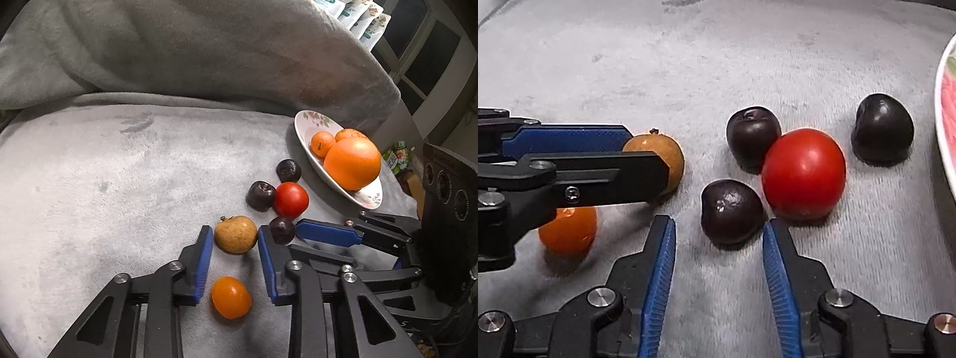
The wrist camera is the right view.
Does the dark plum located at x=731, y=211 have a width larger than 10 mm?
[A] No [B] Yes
[B] Yes
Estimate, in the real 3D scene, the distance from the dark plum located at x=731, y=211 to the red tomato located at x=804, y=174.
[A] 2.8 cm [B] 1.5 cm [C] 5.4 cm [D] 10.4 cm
[A] 2.8 cm
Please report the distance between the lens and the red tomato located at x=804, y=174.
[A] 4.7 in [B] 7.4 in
[A] 4.7 in
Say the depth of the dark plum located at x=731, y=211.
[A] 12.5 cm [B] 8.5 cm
[A] 12.5 cm
